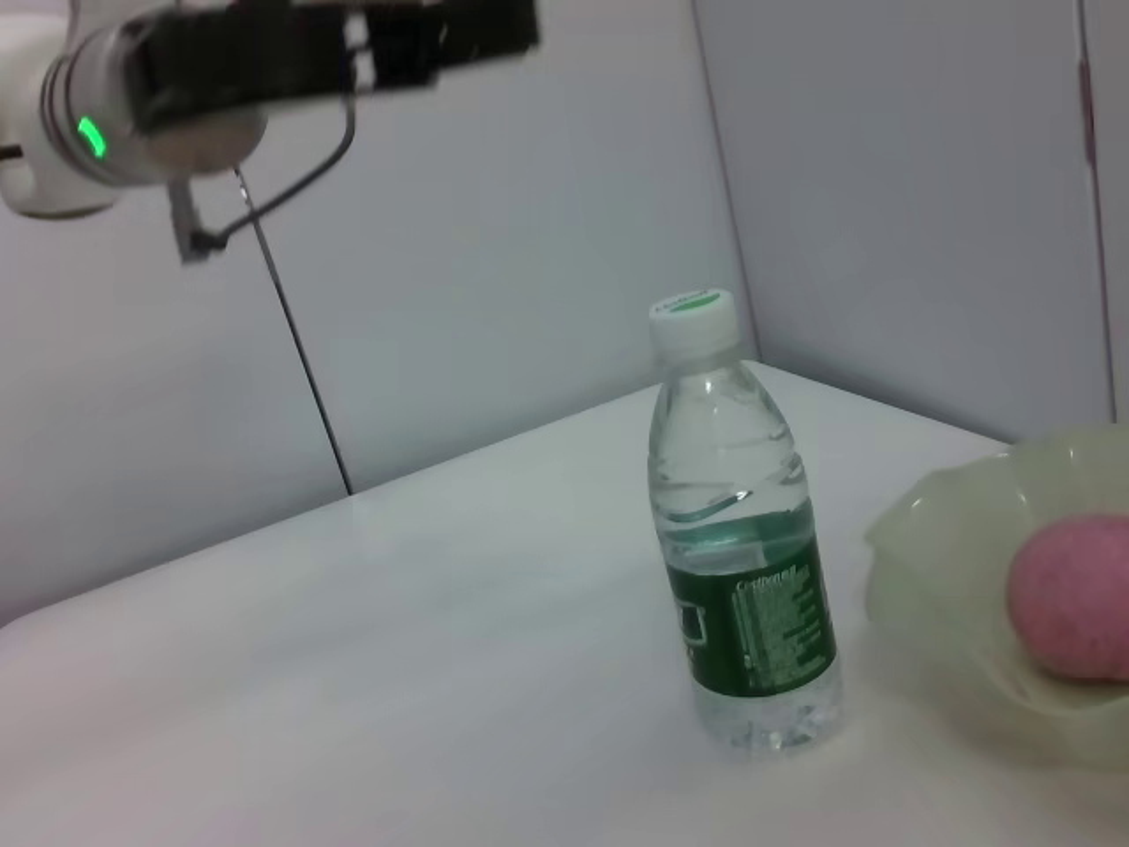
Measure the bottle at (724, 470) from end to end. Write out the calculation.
Real size ≈ 18.0 cm
Edge pixels: (691, 293), (777, 752)
Size in pixels = √((777 − 691)² + (752 − 293)²) = 467 px
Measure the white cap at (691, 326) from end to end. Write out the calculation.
Real size ≈ 3.1 cm
Edge pixels: (651, 336), (737, 315)
Size in pixels = √((737 − 651)² + (336 − 315)²) = 89 px
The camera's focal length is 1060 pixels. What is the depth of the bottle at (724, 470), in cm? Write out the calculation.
Depth = focal length × real size / size in pixels = 1060 × 18.0 / 467 = 40.9 cm
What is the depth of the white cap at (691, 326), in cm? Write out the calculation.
Depth = focal length × real size / size in pixels = 1060 × 3.1 / 89 = 36.9 cm
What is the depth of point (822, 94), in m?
0.70
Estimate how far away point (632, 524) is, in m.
0.65
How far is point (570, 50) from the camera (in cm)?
80.4
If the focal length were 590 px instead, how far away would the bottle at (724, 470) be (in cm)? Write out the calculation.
Depth = focal length × real size / size in pixels = 590 × 18.0 / 467 = 22.7 cm
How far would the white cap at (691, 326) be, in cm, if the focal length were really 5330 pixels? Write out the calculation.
Depth = focal length × real size / size in pixels = 5330 × 3.1 / 89 = 185.7 cm
